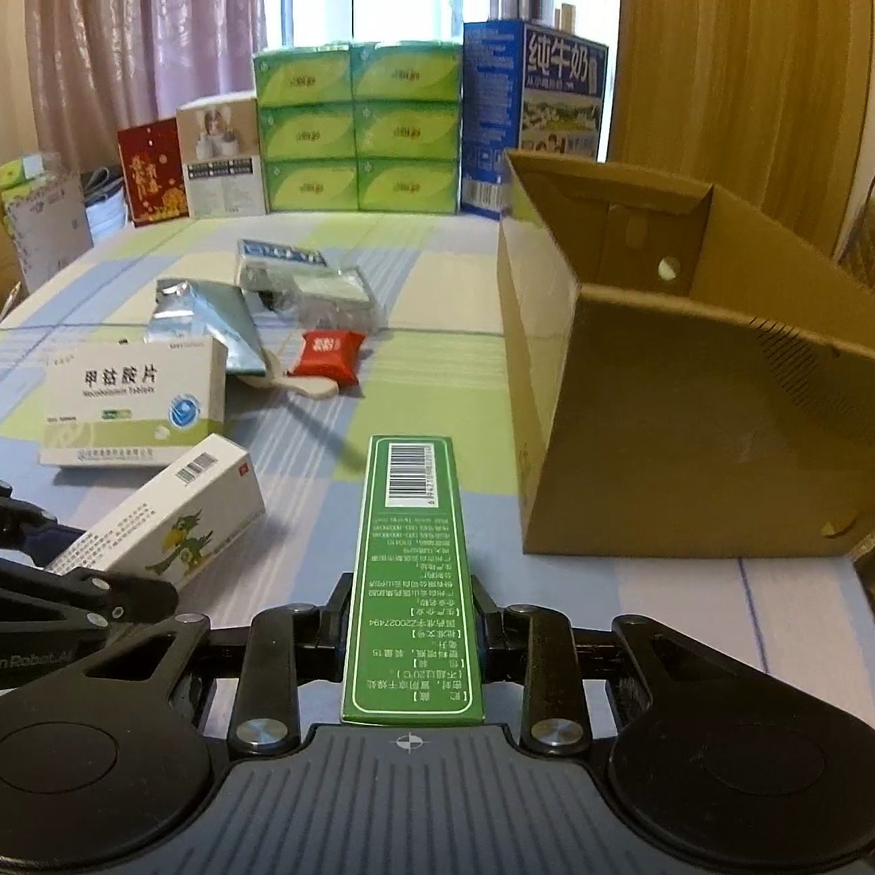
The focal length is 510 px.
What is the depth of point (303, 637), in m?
0.09
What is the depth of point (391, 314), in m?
0.41
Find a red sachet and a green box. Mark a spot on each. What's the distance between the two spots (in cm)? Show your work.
Red sachet: pixel (329, 353), depth ~ 32.3 cm
Green box: pixel (385, 71), depth ~ 47.1 cm
Difference in the image plane ~ 40.3 cm
Depth difference = 47.1 - 32.3 = 14.8 cm
Straight-line distance = sqrt(difference in the image plane**2 + depth difference**2) = sqrt(40.3**2 + 14.8**2) = 42.9 cm
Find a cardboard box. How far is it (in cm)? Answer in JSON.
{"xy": [191, 511], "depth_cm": 19.1}
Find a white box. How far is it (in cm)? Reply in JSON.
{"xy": [120, 405], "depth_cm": 24.8}
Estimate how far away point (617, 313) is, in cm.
14.3
